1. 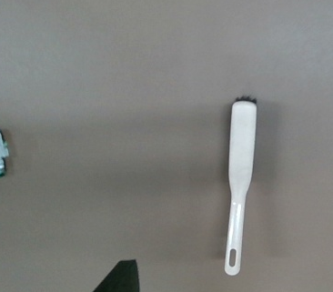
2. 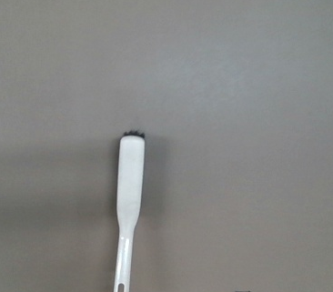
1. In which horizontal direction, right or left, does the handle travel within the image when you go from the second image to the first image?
Right.
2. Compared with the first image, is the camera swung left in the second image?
No.
